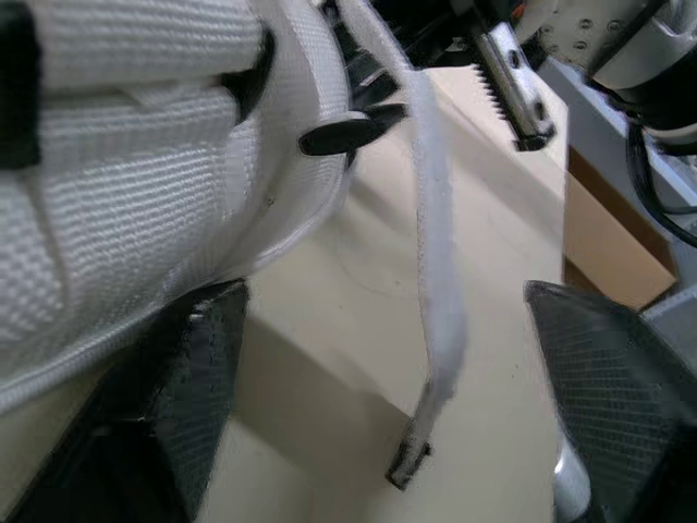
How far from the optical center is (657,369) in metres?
0.062

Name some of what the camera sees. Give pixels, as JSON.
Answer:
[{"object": "loose strap", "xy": [437, 251]}]

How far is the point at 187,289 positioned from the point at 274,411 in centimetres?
3.2

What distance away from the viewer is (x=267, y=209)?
0.329 feet

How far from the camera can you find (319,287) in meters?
0.122

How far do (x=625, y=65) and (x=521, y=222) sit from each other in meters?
0.088

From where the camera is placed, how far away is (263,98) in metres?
0.079

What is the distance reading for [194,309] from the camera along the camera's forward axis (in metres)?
0.073

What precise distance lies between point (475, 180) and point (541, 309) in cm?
16.2

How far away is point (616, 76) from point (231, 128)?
0.208m

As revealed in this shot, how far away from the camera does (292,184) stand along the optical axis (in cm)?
10.1

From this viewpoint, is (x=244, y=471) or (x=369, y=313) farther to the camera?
(x=369, y=313)

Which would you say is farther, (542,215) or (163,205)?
(542,215)

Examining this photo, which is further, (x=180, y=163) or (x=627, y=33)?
(x=627, y=33)

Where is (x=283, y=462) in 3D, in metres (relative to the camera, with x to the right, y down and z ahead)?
(-0.013, 0.041, 0.088)

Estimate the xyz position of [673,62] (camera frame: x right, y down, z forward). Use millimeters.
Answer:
(145, -89, 189)

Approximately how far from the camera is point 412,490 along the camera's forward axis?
0.100 m

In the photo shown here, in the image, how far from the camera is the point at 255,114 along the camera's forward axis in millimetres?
79
